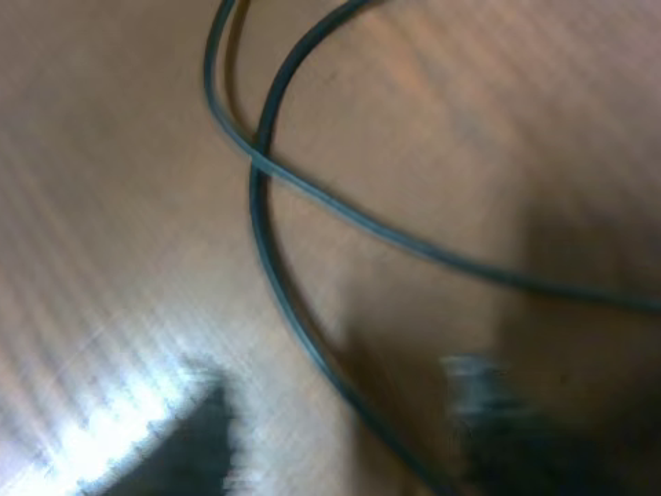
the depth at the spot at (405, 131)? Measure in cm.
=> The z-distance from the camera to the spot at (405, 131) is 17.2 cm.
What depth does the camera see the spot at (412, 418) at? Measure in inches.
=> From where the picture was taken, the spot at (412, 418) is about 5.8 in away.
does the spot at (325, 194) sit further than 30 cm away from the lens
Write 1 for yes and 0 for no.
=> 0
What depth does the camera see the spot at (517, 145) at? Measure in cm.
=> The camera sees the spot at (517, 145) at a depth of 17.1 cm.
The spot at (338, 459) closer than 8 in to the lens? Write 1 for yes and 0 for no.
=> 1
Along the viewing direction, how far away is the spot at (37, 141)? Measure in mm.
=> In this image, the depth of the spot at (37, 141) is roughly 172 mm.
